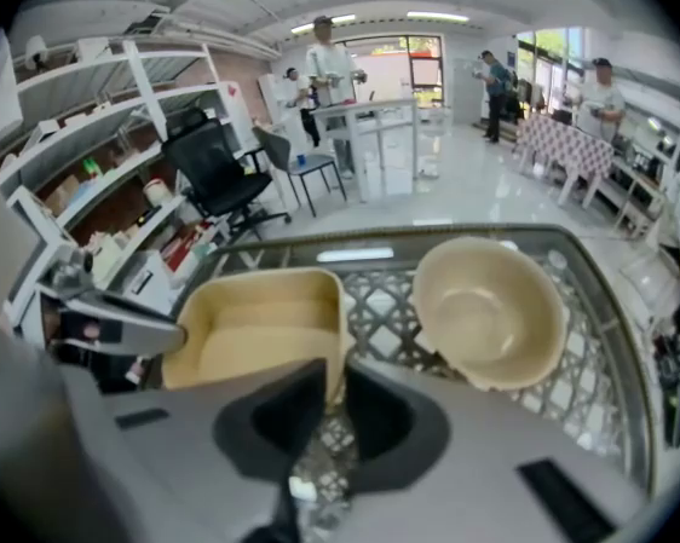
**Question:** More than 3 metres between the camera and point (327,189)?
**Answer:** No

**Question:** More than 0.9 metres between the camera and point (421,218)?
**Answer:** Yes

**Question:** More than 0.5 metres between the camera and point (202,194)?
**Answer:** Yes

**Question:** More than 0.9 metres between the camera and point (415,152)?
**Answer:** Yes

**Question:** More than 2 metres between the camera and point (411,223)?
**Answer:** No

